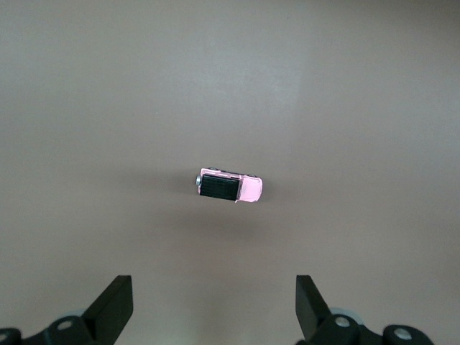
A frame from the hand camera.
The approach depth from the fingertips to the car is about 0.364 m.
To line up on the car, the camera view shows the gripper should go up.
